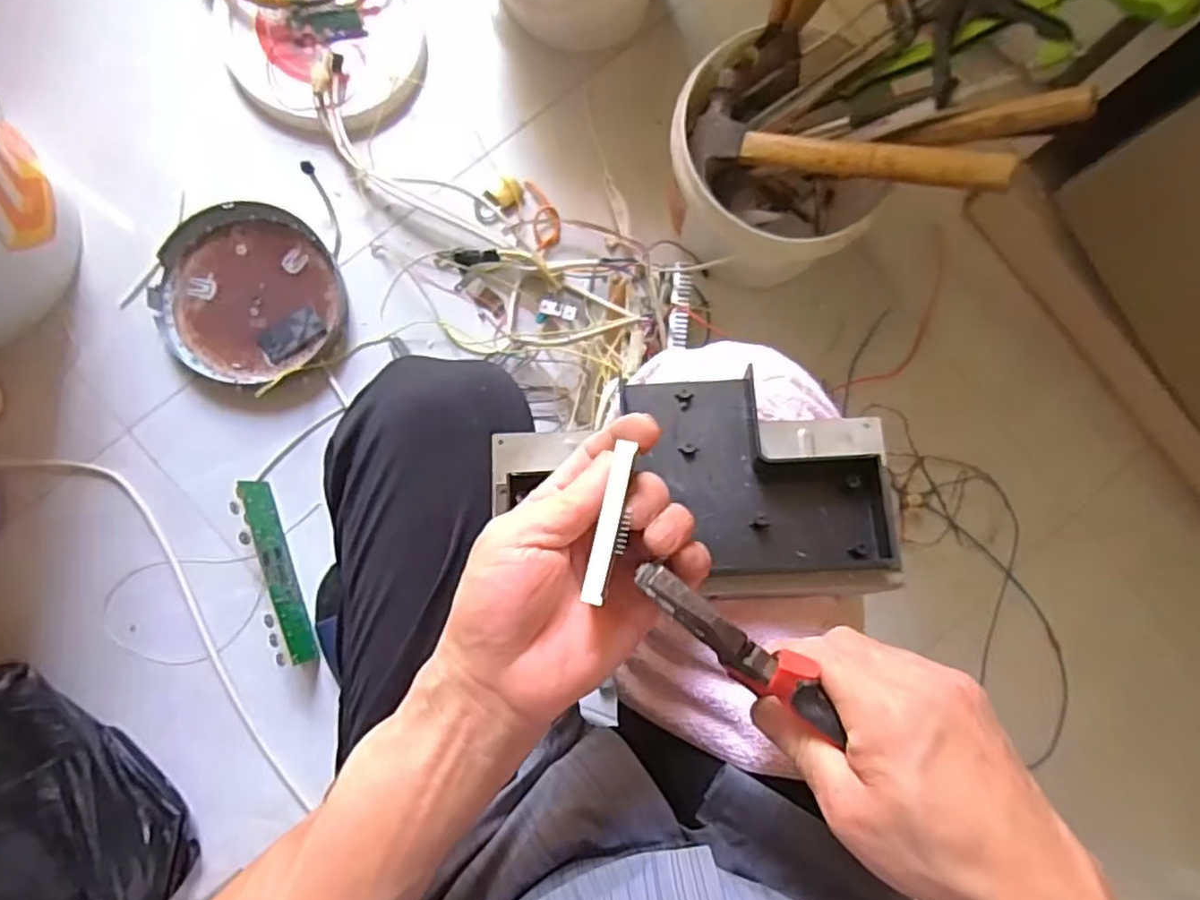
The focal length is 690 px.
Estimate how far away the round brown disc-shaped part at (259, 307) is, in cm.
78.6
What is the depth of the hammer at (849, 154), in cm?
66.4
